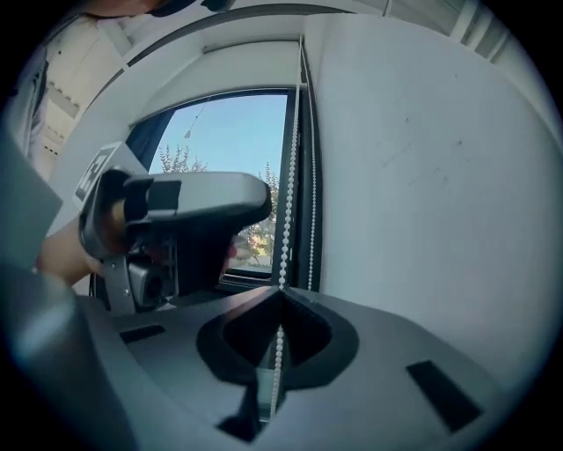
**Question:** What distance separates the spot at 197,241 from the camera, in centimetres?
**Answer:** Looks like 9.7 cm.

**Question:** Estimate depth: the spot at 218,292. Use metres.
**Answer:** Somewhere near 0.235 m.

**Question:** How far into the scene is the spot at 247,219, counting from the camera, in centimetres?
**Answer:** Roughly 9.3 cm.

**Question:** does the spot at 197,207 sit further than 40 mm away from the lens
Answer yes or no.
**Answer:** yes

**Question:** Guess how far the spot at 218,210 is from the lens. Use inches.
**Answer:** Roughly 2.9 in.

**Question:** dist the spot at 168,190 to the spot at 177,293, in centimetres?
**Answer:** About 9.3 cm.

